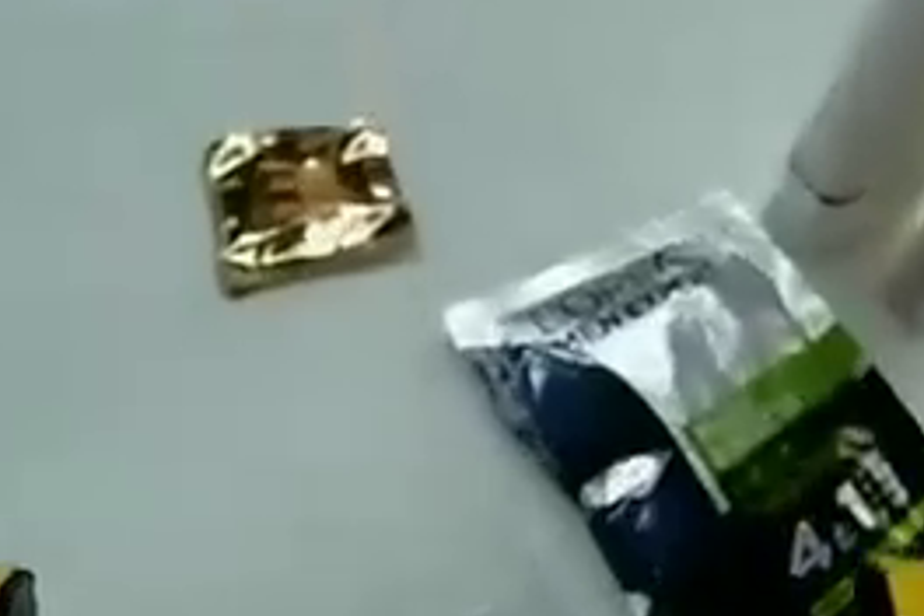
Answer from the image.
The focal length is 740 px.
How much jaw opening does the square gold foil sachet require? My estimate is 0.060 meters.
